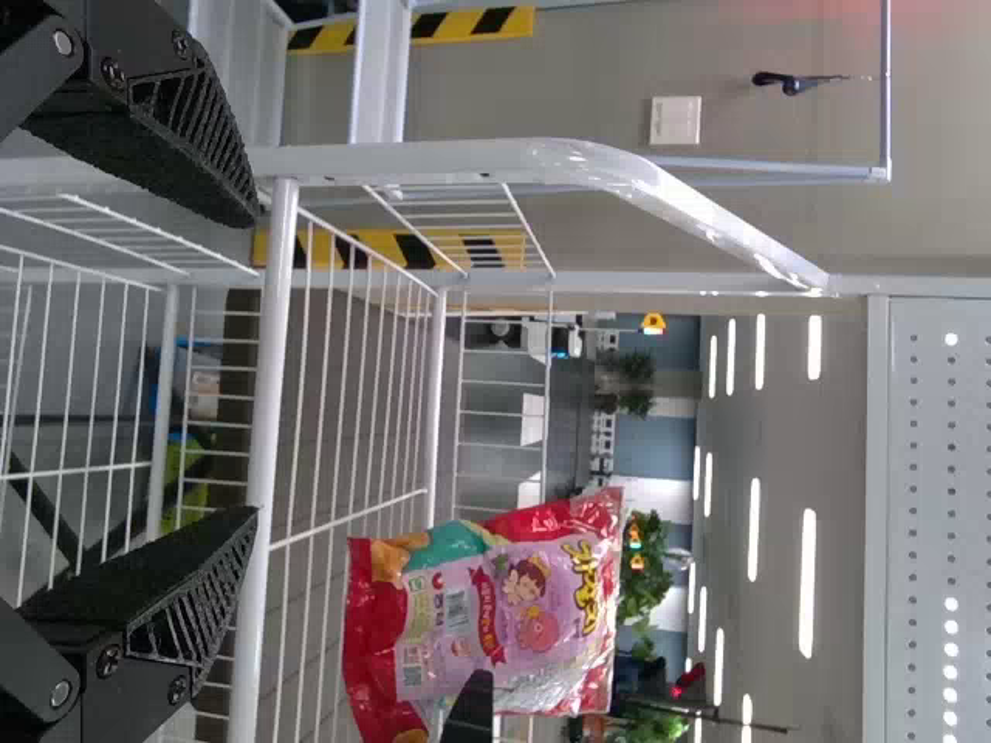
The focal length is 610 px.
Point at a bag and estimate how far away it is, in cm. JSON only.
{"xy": [496, 604], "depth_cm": 40.3}
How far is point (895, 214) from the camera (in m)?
1.37
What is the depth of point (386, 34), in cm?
144.5
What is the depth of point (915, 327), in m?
0.45
